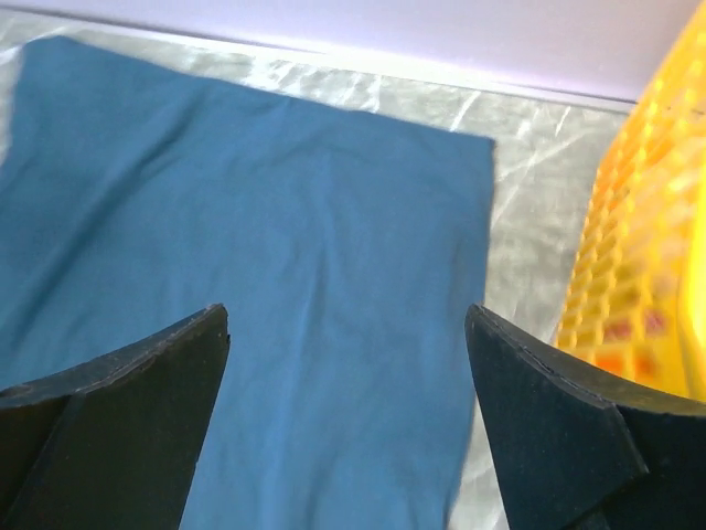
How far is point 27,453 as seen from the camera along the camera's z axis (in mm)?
61

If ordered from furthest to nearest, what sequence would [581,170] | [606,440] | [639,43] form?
[581,170], [639,43], [606,440]

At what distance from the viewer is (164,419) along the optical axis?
102 millimetres

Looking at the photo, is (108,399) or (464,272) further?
(464,272)

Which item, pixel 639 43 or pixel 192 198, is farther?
pixel 192 198

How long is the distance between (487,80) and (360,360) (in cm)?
27.0

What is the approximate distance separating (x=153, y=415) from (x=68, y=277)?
35.3 cm

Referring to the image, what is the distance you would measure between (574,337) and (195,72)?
40.6 centimetres

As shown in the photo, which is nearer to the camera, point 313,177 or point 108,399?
point 108,399

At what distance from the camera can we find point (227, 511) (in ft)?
1.070

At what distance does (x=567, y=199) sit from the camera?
35.8cm

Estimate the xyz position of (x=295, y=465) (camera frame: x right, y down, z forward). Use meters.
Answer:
(-0.051, 0.155, 0.330)

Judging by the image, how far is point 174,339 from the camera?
0.360ft

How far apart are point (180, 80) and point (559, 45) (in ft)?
1.121

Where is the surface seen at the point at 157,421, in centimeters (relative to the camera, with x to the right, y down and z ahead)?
(-4.7, 3.6, 9.9)

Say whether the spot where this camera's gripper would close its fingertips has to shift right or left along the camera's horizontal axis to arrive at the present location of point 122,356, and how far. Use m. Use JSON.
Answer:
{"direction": "left", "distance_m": 0.049}

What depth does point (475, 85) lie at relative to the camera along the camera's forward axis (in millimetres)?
389

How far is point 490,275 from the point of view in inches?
13.78

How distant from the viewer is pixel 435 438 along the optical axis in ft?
1.070

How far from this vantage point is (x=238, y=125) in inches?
15.81

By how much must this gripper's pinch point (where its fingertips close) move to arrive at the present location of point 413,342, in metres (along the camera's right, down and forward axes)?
(0.046, 0.045, 0.194)

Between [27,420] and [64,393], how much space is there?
13 mm

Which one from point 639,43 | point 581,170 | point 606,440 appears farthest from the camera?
point 581,170

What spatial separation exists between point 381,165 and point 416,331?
0.482 ft

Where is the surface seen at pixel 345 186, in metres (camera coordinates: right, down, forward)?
(-0.014, -0.067, 0.378)

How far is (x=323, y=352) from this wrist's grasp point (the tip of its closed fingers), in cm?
20.7

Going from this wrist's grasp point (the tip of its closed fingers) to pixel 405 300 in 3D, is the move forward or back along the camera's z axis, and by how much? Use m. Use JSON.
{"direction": "forward", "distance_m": 0.202}
